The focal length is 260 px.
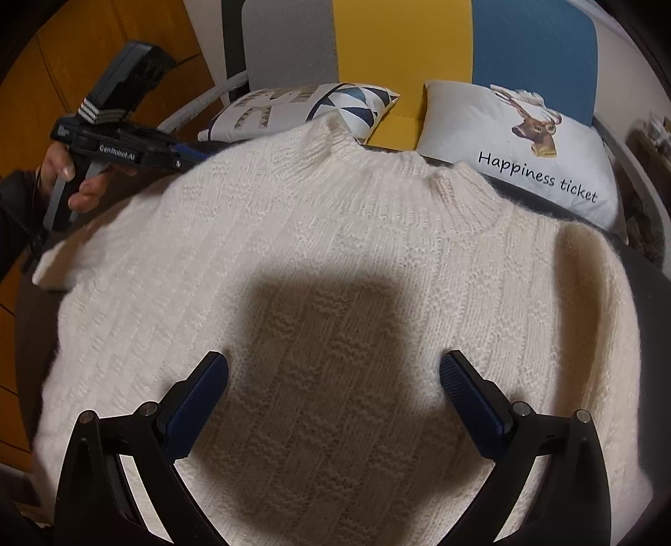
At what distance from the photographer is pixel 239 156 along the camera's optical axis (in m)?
0.161

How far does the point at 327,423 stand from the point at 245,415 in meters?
0.037

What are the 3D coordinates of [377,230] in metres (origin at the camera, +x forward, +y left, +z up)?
(0.144, -0.026, 0.027)

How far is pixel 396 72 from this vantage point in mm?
514

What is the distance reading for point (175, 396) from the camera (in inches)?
2.58

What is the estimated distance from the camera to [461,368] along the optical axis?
8.6cm

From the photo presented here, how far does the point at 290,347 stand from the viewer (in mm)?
116

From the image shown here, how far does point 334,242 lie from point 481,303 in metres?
0.088

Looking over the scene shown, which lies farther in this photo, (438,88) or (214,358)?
(438,88)

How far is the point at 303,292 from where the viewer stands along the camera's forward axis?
13.2 centimetres

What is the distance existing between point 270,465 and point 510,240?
0.179 m

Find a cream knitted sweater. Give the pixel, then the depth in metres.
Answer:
(335, 235), 0.147 metres

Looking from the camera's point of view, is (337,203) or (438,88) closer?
(337,203)

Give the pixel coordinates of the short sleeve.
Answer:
[54, 269]

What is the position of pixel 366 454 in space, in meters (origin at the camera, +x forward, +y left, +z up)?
(0.086, -0.014, -0.071)

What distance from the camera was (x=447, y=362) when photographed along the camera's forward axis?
9.5cm

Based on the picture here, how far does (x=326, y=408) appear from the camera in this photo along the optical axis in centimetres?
9.9

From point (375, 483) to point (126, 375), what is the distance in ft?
0.488

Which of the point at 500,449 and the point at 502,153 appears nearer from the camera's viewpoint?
the point at 500,449
